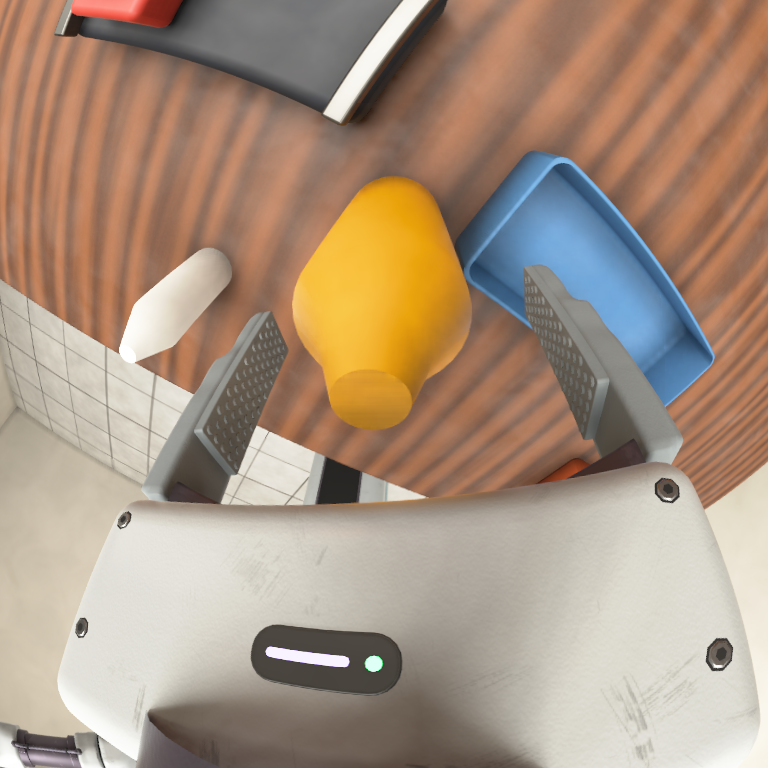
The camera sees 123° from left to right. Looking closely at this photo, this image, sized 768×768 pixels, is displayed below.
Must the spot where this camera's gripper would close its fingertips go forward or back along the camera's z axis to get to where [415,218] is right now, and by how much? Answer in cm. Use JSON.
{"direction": "back", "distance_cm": 2.7}

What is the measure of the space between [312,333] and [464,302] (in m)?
0.05

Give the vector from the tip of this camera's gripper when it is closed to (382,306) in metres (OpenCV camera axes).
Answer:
(-0.006, 0.011, -0.053)

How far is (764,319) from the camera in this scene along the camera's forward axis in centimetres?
21.8

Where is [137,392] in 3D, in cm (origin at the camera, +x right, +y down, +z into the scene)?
(-122.3, 4.2, 148.7)

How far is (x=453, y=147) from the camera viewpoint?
181 mm

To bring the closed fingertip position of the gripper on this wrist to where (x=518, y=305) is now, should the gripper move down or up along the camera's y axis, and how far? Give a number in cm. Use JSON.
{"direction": "up", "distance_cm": 2.0}

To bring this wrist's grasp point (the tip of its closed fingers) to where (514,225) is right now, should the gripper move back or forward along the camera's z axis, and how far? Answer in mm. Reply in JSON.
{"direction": "forward", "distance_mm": 64}

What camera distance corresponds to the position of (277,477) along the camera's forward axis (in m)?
1.83

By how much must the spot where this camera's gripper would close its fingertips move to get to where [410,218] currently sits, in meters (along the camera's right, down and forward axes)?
(0.004, -0.027, -0.029)

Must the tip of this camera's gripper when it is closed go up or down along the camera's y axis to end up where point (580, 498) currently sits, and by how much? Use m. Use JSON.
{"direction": "down", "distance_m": 0.046}

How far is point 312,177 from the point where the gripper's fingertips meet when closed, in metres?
0.12

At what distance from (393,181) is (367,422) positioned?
15.0 cm

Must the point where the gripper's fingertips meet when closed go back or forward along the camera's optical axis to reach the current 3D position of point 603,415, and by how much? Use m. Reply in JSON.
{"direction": "back", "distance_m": 0.064}

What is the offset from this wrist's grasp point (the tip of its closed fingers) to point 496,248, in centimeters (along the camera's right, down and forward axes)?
(7.0, -6.0, 7.6)

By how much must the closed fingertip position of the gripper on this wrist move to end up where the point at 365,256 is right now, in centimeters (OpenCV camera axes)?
(-1.0, -0.5, -4.8)

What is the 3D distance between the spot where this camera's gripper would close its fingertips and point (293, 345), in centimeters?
16.2

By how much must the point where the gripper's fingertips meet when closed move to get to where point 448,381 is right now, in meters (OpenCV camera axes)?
(0.049, 0.028, 0.157)

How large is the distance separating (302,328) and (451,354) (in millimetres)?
49

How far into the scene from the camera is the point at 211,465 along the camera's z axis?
0.10 meters
